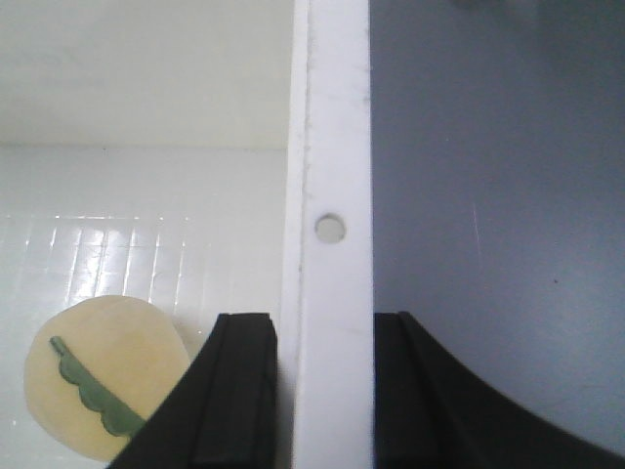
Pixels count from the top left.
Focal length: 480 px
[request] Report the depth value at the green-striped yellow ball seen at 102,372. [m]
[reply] I'd estimate 0.298 meters.
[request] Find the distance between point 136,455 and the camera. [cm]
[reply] Somewhere near 6.9 centimeters.
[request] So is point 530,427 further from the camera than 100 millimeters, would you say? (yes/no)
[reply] no
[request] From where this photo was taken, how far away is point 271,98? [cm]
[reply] 29.3 centimeters or so.
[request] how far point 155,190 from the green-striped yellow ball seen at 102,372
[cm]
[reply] approx 18.4 centimeters
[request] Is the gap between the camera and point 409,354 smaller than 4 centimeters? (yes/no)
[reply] no
